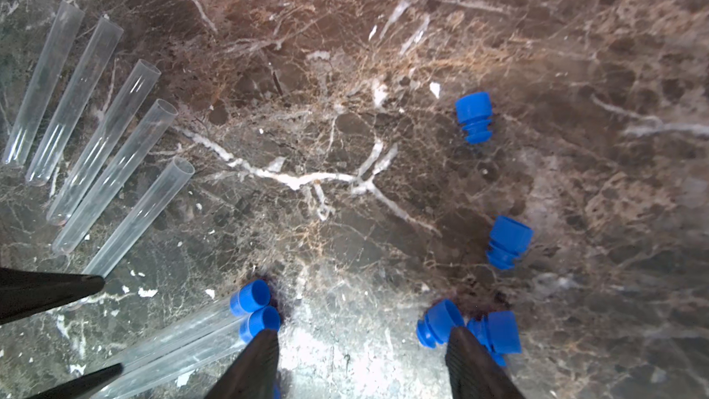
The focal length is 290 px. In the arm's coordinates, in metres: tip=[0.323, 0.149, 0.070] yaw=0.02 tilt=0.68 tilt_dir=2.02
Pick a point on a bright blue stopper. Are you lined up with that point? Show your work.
Bright blue stopper: at (442, 318)
Where the gripper would land if lowered straight down: (395, 300)
Gap right in the image ≈ 0.025 m
Gap up in the image ≈ -0.001 m
Image right, in the arm's axes = (cos(yaw), sin(yaw)) = (cos(0.02), sin(0.02)) = (1.000, 0.020)
Image up, in the arm's axes = (-sin(yaw), cos(yaw)) = (-0.020, 1.000)
Move = gap right * image right + gap up * image up = 0.025 * (1.000, 0.020) + (-0.001) * (-0.020, 1.000) = (0.025, -0.001) m
New position = tip + move = (0.323, 0.149) + (0.025, -0.001) = (0.348, 0.148) m
Length of the move = sqrt(0.025^2 + (-0.001)^2) = 0.025 m
Lined up (within 0.02 m)? 0.025 >= 0.02, so no
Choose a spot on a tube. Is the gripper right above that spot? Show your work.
Tube: at (106, 35)
Where the gripper would land if lowered straight down: (395, 300)
Gap right in the image ≈ -0.241 m
Gap up in the image ≈ 0.183 m
Image right, in the arm's axes = (cos(yaw), sin(yaw)) = (cos(0.02), sin(0.02)) = (1.000, 0.020)
Image up, in the arm's axes = (-sin(yaw), cos(yaw)) = (-0.020, 1.000)
Move = gap right * image right + gap up * image up = -0.241 * (1.000, 0.020) + 0.183 * (-0.020, 1.000) = (-0.245, 0.178) m
New position = tip + move = (0.323, 0.149) + (-0.245, 0.178) = (0.078, 0.327) m
Length of the move = sqrt((-0.245)^2 + 0.178^2) = 0.303 m
Lined up (within 0.02 m)? 0.303 >= 0.02, so no
